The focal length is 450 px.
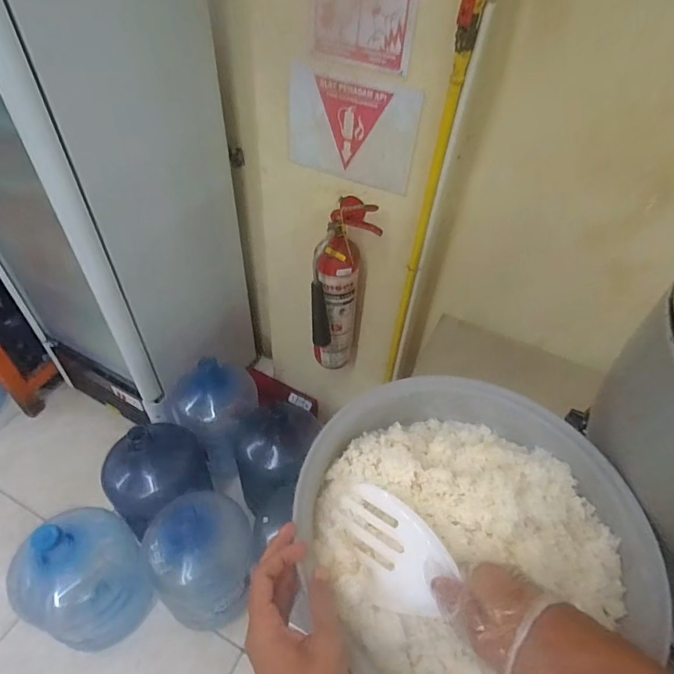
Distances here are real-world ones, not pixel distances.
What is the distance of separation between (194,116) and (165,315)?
549 mm

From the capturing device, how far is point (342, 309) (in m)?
1.154

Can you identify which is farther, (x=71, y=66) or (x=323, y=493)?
(x=71, y=66)

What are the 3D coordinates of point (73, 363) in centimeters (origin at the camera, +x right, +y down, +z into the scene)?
(-93.5, 9.4, 158.8)

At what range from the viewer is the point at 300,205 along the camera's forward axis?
1.144 meters

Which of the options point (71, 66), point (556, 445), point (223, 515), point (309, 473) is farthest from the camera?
point (223, 515)

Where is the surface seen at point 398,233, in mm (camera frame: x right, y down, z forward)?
(148, -249, 1080)

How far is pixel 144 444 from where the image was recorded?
1198 mm

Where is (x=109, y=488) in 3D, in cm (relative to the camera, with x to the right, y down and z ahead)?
(-63.3, 42.0, 124.6)

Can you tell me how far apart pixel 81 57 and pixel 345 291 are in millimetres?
694

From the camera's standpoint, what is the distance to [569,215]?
1.071 metres

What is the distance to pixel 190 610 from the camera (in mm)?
1219

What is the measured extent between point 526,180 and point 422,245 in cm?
30.9

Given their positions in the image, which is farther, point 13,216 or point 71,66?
point 13,216

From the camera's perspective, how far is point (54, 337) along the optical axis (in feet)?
4.994

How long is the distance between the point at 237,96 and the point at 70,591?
133.4 cm

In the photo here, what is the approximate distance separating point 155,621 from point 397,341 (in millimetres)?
1007

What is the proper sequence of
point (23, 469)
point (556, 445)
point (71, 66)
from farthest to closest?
point (23, 469) → point (71, 66) → point (556, 445)

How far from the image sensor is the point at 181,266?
132.6 cm

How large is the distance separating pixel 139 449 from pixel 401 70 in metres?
1.089

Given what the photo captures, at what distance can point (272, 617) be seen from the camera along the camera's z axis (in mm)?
340

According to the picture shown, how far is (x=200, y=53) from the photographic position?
41.05 inches
